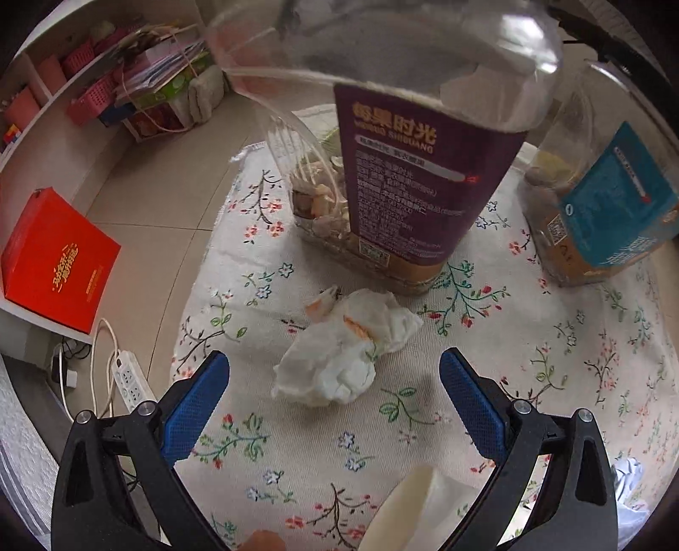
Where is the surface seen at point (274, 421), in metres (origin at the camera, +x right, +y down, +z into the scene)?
(-0.032, 0.077, 0.125)

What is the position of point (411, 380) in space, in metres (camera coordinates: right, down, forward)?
(0.040, 0.052, 0.125)

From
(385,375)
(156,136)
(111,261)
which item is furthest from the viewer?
(156,136)

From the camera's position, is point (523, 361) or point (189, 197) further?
point (189, 197)

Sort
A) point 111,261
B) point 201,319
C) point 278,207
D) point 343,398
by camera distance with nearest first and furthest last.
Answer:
point 343,398, point 201,319, point 278,207, point 111,261

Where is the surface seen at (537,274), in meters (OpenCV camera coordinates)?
(0.136, -0.004, 0.136)

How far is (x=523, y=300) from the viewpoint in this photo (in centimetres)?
13.1

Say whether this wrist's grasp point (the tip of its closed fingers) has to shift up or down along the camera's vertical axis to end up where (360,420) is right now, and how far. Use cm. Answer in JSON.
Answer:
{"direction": "down", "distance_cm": 3.8}

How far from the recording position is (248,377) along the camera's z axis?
0.440 ft

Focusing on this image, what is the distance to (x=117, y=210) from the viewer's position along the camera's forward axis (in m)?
0.595

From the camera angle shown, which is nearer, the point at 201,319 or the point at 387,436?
the point at 387,436

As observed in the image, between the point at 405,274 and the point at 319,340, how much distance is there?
49 mm

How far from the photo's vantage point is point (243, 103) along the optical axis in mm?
705

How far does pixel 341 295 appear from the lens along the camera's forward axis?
145 mm

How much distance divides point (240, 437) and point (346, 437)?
0.195ft

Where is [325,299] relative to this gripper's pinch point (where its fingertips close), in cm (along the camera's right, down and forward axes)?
(-0.5, -2.4, 1.5)

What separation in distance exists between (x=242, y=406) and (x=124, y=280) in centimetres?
59.1

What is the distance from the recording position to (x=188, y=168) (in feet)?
2.003

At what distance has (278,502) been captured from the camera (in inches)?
4.16

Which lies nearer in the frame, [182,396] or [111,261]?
[182,396]

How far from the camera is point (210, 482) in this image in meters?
0.110

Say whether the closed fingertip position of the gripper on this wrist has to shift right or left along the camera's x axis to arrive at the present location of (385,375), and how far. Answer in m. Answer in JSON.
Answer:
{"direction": "right", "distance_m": 0.027}

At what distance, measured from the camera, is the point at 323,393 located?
0.336 feet

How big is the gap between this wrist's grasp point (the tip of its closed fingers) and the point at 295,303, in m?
0.035

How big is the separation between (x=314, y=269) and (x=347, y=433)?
0.309ft

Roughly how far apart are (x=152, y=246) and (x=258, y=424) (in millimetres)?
582

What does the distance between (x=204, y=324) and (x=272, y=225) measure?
0.257 feet
